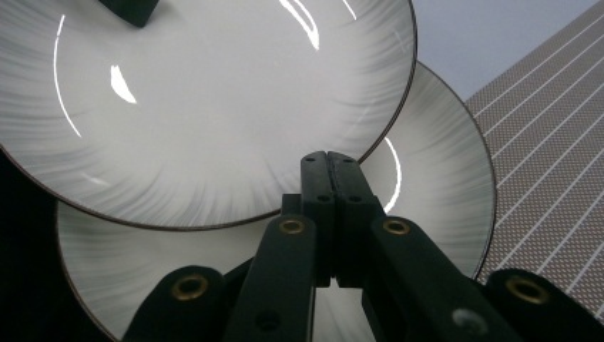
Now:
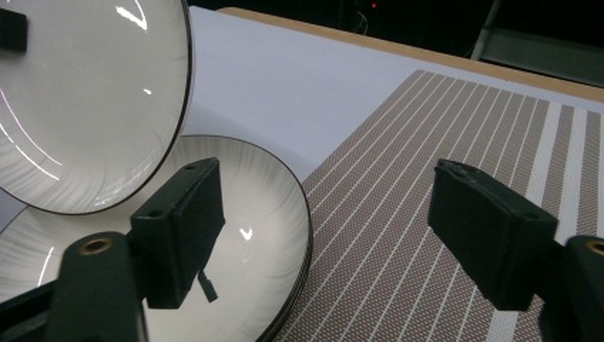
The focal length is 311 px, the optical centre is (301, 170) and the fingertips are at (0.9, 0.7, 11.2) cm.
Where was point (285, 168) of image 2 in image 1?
[452, 97]
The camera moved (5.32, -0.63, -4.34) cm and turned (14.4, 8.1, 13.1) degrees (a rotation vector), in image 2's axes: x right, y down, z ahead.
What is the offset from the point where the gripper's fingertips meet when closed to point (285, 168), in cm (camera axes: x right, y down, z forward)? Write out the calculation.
Same point in image 1: (452, 97)
Lens distortion: small
Corrected for the turn = (452, 97) rotated by (-14.4, -8.1, -13.1) degrees = (387, 153)
Disparity in x = 387 − 285 = 102 px
Pixels from centre = 387 − 301 = 86 px
Depth = (focal length × move right − pixels from centre × move ahead) / disparity = (311 × 5.32 − 86 × (-4.34)) / 102 = (1654.52 − (-373.24)) / 102 = 2027.76 / 102 = 19.9 cm
Right of the camera = (x − centre x) × depth / focal length = (285 − 301) × 19.9 / 311 = -1.0 cm
Down from the camera = (y − centre y) × depth / focal length = (168 − 170) × 19.9 / 311 = -0.1 cm
Offset = (right, down, depth) − fingertips = (-1.0, -0.1, 19.9) − (0.9, 0.7, 11.2) = (-1.9, -0.8, 8.7) cm
If I closed now, would that point be between the fingertips? no
